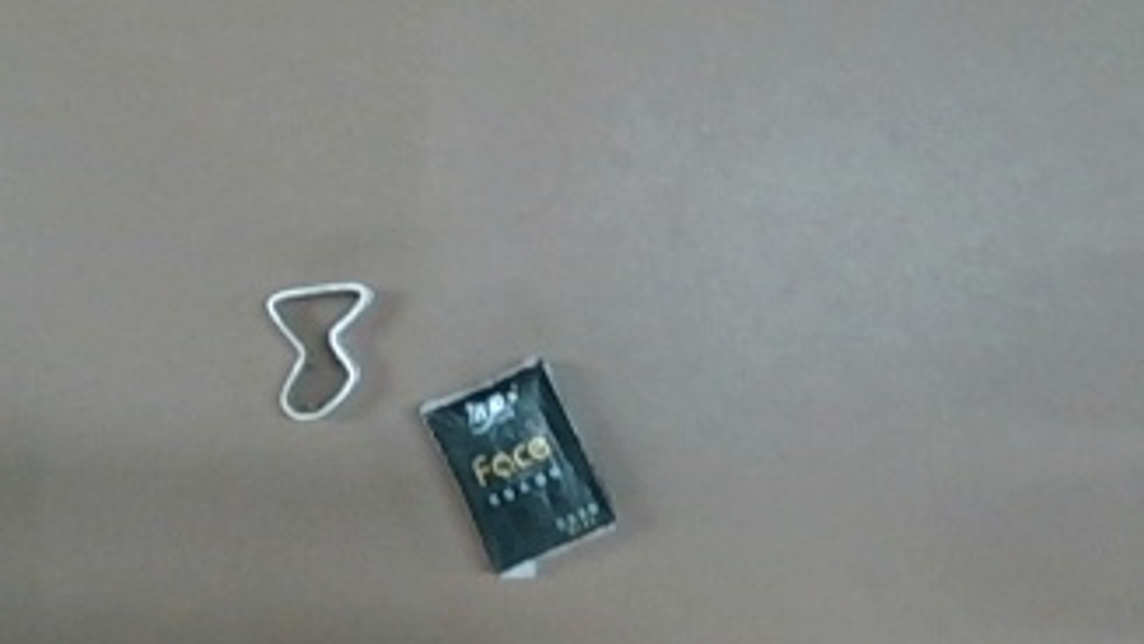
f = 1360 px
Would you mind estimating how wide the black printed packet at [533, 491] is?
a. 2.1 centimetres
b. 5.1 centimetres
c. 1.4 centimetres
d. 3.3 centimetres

b

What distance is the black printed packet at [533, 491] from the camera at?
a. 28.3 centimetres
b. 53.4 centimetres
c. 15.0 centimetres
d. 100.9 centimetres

b

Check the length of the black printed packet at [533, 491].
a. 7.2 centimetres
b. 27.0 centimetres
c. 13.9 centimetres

a

